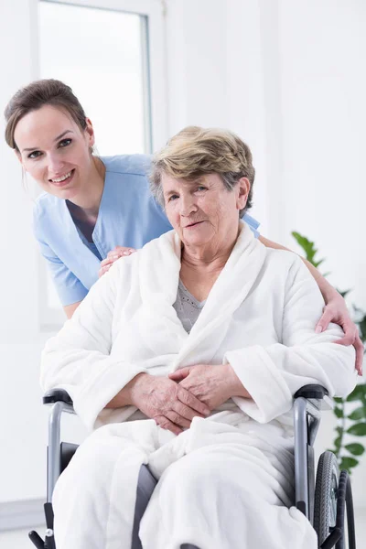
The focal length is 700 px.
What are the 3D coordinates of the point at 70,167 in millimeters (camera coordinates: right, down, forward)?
(-313, -298, 1958)

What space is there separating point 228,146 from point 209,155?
0.21 feet

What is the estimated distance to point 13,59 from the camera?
3371mm

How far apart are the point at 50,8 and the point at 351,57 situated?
1.58m

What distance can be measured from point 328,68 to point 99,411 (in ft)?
7.85

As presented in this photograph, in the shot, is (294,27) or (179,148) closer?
(179,148)

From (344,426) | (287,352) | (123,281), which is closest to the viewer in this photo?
(287,352)

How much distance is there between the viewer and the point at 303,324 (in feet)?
5.16

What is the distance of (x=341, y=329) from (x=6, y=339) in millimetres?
2101

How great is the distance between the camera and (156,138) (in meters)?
3.88

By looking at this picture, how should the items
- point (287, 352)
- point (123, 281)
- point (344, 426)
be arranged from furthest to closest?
point (344, 426) → point (123, 281) → point (287, 352)

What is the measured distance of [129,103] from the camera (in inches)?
152

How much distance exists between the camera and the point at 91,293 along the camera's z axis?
5.78ft

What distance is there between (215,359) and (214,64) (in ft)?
8.64

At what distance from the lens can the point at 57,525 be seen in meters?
1.25

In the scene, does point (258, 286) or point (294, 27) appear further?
point (294, 27)

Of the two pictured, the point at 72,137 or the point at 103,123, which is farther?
the point at 103,123

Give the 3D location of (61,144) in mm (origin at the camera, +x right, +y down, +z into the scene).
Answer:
(-336, -361, 1940)

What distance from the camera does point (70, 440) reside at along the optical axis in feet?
10.6

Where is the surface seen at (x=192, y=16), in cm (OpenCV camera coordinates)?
(5, -139, 377)

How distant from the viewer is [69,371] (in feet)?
5.04

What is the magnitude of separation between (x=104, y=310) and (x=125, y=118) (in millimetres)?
2350

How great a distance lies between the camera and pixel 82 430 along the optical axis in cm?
326
